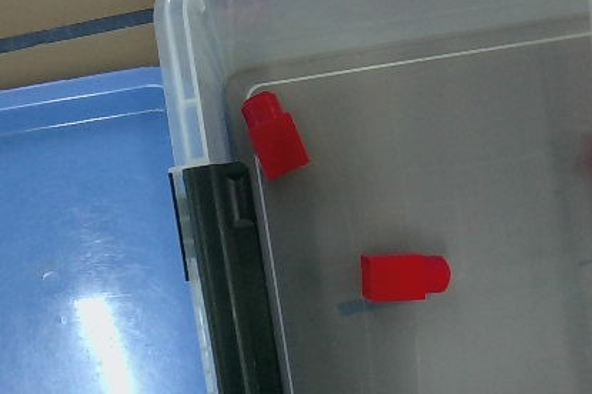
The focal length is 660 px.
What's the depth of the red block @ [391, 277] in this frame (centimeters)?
45.8 cm

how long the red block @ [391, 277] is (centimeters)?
6.1 cm

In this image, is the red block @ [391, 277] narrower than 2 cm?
nope

